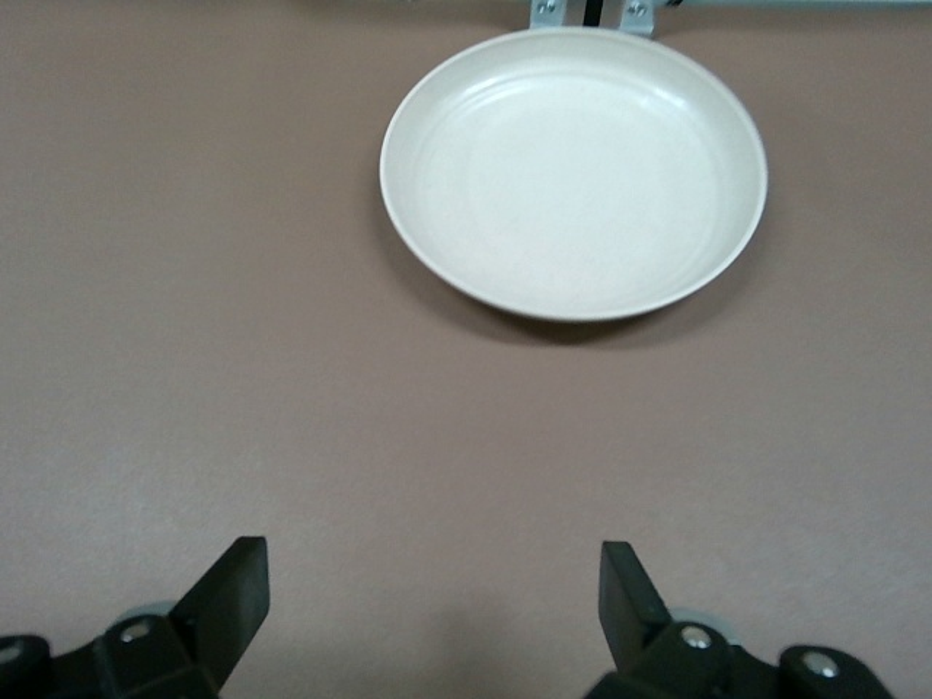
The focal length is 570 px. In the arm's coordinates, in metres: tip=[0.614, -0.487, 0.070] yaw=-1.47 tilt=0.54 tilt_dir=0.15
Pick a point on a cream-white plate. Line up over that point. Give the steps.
Cream-white plate: pixel (574, 174)
Going straight down, the gripper lands at: (453, 586)
Offset right in the picture ≈ 0.070 m
Offset up in the picture ≈ 0.212 m
Picture right, in the arm's axes = (cos(yaw), sin(yaw)) = (cos(-1.47), sin(-1.47)) = (0.101, -0.995)
Picture up, in the arm's axes = (-sin(yaw), cos(yaw)) = (0.995, 0.101)
Move = offset right * picture right + offset up * picture up = 0.070 * (0.101, -0.995) + 0.212 * (0.995, 0.101) = (0.218, -0.048) m
Target = tip + move = (0.614, -0.487) + (0.218, -0.048) = (0.832, -0.535) m
Distance to move = sqrt(0.218^2 + (-0.048)^2) = 0.223 m
Lined up already (within 0.02 m)? 0.223 >= 0.02, so no
